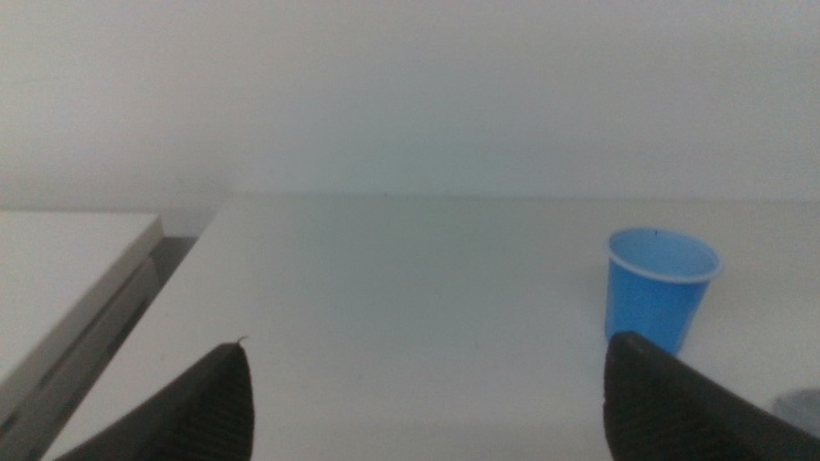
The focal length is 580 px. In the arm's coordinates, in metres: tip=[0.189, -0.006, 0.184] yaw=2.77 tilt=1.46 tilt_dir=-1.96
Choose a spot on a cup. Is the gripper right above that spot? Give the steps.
Cup: at (659, 288)
Going straight down, the gripper lands: below the image
Gap right in the image ≈ 0.157 m
Gap up in the image ≈ 0.207 m
Image right, in the arm's axes = (cos(yaw), sin(yaw)) = (cos(2.77), sin(2.77)) = (-0.932, 0.363)
Image up, in the arm's axes = (-sin(yaw), cos(yaw)) = (-0.363, -0.932)
Move = gap right * image right + gap up * image up = 0.157 * (-0.932, 0.363) + 0.207 * (-0.363, -0.932) = (-0.221, -0.136) m
Target = tip + move = (0.189, -0.006) + (-0.221, -0.136) = (-0.032, -0.142) m
Distance to move = sqrt((-0.221)^2 + (-0.136)^2) = 0.259 m
Lined up (within 0.02 m)? 0.259 >= 0.02, so no
